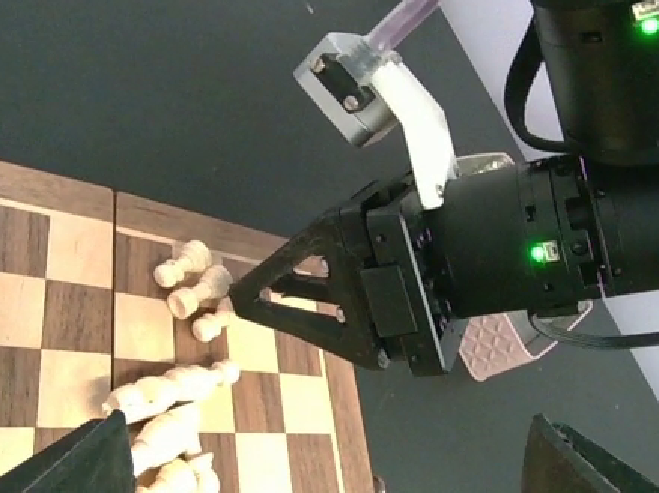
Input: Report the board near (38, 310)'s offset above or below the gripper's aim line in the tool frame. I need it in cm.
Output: down by 5.3
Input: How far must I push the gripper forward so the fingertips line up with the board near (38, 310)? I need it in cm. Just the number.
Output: 12.9
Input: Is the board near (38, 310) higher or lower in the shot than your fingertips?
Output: higher
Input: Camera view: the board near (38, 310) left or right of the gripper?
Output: left
